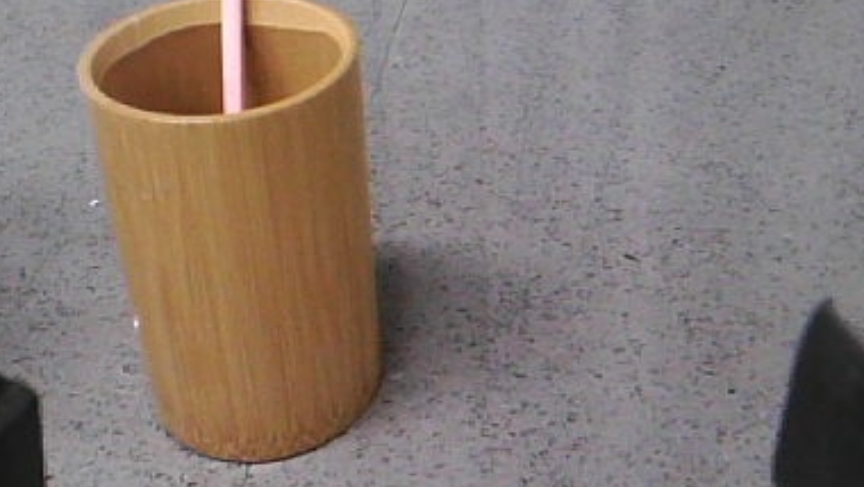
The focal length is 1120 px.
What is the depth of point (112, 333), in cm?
41.9
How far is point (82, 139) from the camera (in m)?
0.538
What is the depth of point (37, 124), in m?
0.554
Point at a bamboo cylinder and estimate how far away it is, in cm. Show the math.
Position in the image: (239, 210)
Edge pixels: (120, 254), (368, 196)
Apparent span = √((368 − 120)² + (254 − 196)²) = 255 px
True span ≈ 7.5 cm
Depth = focal length × true span / apparent span = 1120 × 7.5 / 255 = 32.9 cm
